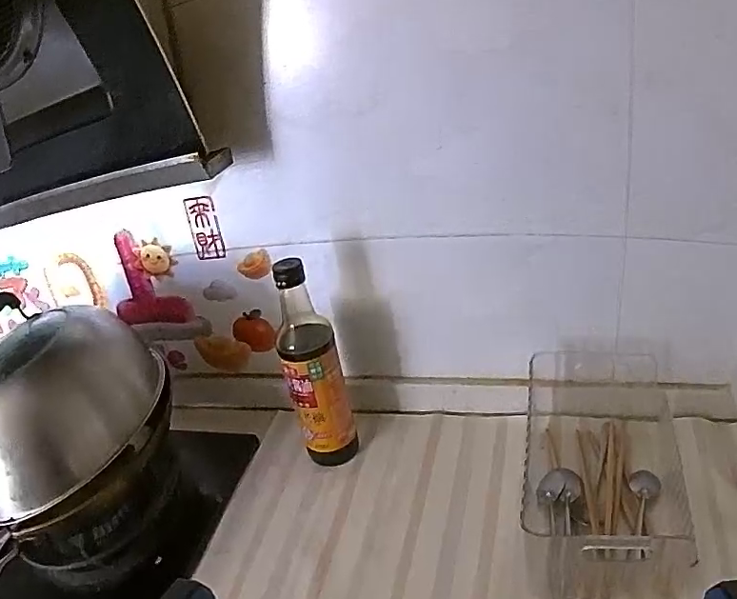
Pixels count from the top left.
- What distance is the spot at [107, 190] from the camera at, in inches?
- 22 in
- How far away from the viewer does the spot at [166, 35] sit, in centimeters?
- 54 cm
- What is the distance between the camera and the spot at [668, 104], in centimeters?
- 46 cm
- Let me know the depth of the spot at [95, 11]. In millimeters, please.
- 415 mm
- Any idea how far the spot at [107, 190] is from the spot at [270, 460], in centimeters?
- 36 cm
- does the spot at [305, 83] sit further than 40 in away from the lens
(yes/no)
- no
